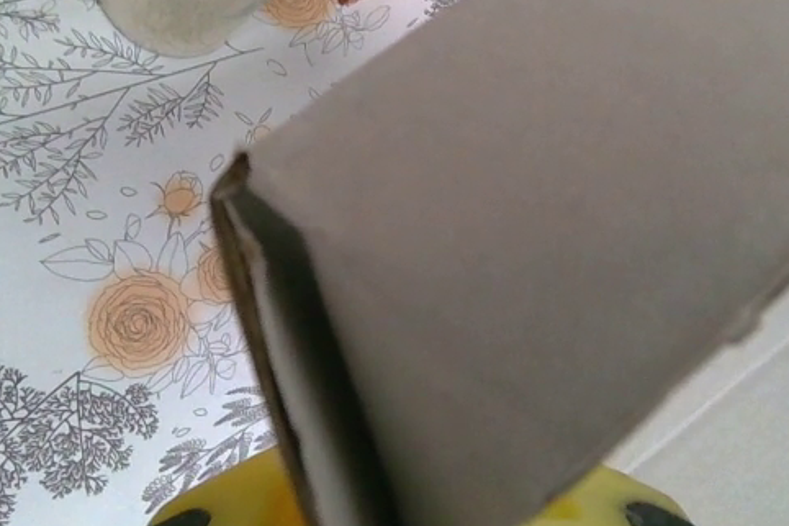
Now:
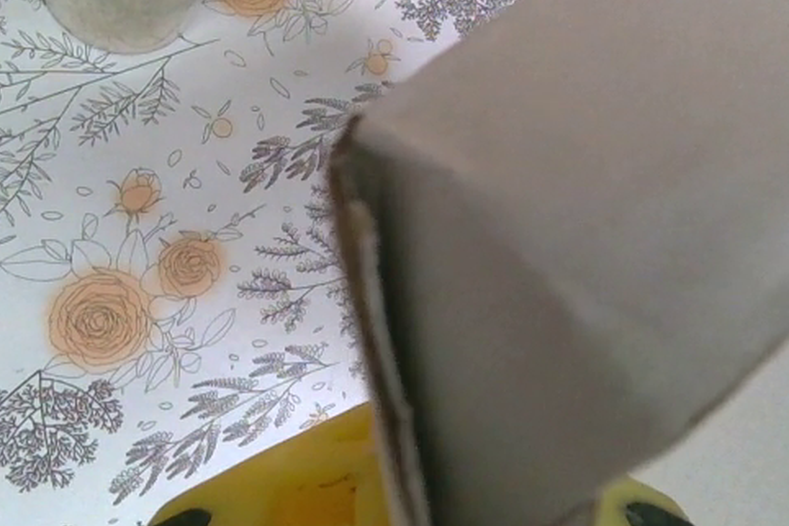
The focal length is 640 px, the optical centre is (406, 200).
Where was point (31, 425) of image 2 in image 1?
[68, 428]
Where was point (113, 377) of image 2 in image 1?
[150, 381]
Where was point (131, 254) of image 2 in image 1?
[172, 257]
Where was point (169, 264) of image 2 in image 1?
[208, 268]
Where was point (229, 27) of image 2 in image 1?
[273, 36]
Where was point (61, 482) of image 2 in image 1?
[95, 489]
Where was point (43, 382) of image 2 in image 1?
[81, 384]
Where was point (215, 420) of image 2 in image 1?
[247, 428]
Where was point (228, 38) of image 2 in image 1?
[271, 47]
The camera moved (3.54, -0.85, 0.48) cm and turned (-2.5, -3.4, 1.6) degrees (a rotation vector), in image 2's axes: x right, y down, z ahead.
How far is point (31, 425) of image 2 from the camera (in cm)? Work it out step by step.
Match in image 1: (68, 428)
Lens distortion: small
With the camera's turn undone = (68, 428) rotated by (2.5, 3.4, -1.6) degrees = (125, 399)
Disparity in x = 125 - 31 = 94 px
Pixels from centre = 125 - 406 = -281 px
Depth = (focal length * move right - pixels from centre * move ahead) / disparity = (640 * 3.54 - (-281) * 0.48) / 94 = (2265.6 - (-134.88)) / 94 = 2400.48 / 94 = 25.5 cm
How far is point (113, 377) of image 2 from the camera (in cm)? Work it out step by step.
Match in image 1: (150, 381)
Lens distortion: small
With the camera's turn undone = (150, 381) rotated by (2.5, 3.4, -1.6) degrees = (200, 354)
Disparity in x = 200 - 113 = 87 px
Pixels from centre = 200 - 406 = -206 px
Depth = (focal length * move right - pixels from centre * move ahead) / disparity = (640 * 3.54 - (-206) * 0.48) / 87 = (2265.6 - (-98.88)) / 87 = 2364.48 / 87 = 27.2 cm
